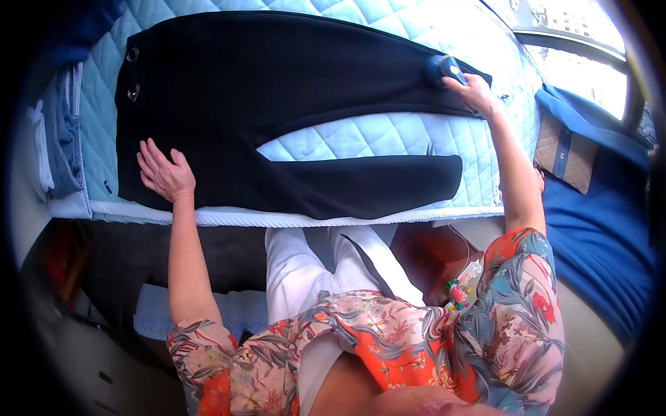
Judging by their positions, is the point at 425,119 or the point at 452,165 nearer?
the point at 425,119

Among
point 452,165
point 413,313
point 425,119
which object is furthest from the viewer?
point 452,165

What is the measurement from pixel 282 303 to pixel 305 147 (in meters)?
0.341

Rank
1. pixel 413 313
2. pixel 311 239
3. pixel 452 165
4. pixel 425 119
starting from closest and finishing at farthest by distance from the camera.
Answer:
pixel 413 313 → pixel 425 119 → pixel 452 165 → pixel 311 239

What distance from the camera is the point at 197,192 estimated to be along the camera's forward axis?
35.2 cm

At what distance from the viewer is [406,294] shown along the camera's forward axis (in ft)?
1.310

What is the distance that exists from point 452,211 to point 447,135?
0.901 feet

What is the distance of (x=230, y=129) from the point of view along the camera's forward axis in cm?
31.6

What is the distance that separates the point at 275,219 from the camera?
45.3 cm

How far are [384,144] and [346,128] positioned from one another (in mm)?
95

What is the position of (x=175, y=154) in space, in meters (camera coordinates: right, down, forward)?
(-0.302, -0.086, 0.307)

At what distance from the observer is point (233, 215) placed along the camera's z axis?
1.365ft

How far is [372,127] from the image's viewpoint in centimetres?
41.0

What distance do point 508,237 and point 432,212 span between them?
391 mm

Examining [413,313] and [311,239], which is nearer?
[413,313]

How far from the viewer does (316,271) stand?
1.740 feet

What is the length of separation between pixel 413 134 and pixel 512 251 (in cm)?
33.6

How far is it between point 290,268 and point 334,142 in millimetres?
327

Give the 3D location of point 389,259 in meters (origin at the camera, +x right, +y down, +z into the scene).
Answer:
(0.140, 0.158, 0.548)

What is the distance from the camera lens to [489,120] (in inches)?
11.15

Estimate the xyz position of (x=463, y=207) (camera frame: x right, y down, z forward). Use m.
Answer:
(0.436, 0.022, 0.645)

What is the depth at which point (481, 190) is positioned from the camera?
65.0 cm
